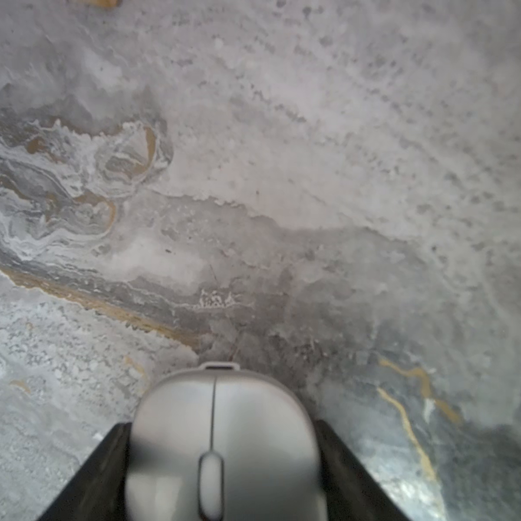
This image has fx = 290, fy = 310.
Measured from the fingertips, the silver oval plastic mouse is 2.1 centimeters away.
